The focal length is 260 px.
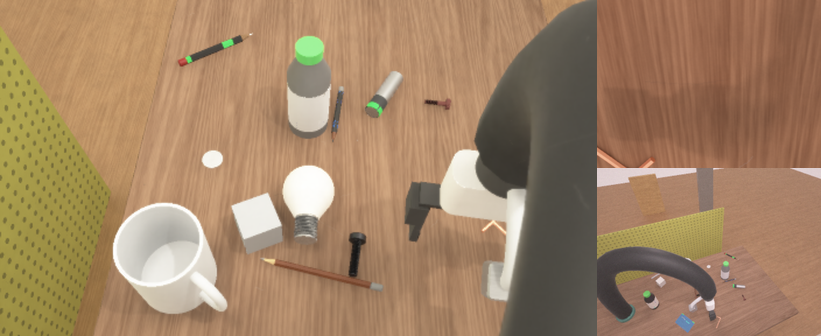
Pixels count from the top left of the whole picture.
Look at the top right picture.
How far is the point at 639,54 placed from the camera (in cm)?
12.5

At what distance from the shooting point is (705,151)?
15.0 centimetres

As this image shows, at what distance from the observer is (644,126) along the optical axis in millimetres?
142

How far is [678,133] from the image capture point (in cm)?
14.4

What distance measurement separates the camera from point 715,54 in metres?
0.126

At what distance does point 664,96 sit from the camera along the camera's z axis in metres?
0.135

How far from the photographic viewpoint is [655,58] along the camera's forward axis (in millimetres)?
126

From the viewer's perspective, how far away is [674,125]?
0.142m

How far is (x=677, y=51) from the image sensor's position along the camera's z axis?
125 mm
